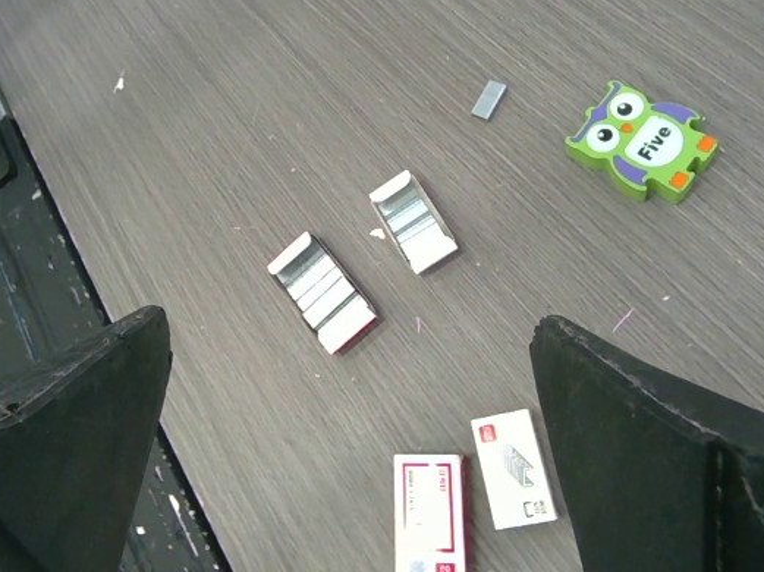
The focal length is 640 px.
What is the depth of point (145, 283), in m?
0.456
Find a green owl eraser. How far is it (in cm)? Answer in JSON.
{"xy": [637, 140], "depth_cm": 35.4}
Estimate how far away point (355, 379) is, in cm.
38.4
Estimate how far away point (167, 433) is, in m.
0.414
